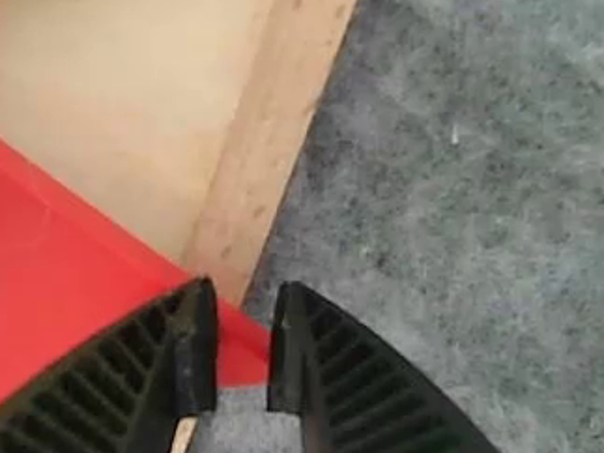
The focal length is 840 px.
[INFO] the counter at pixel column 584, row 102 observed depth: 12.9 cm
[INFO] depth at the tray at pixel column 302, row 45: 12.2 cm
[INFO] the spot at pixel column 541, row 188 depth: 13.4 cm
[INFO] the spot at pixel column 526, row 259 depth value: 13.9 cm
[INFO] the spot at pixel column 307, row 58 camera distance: 12.2 cm
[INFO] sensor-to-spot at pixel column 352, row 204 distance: 13.4 cm
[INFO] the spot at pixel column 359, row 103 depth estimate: 12.8 cm
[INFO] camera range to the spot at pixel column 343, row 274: 13.8 cm
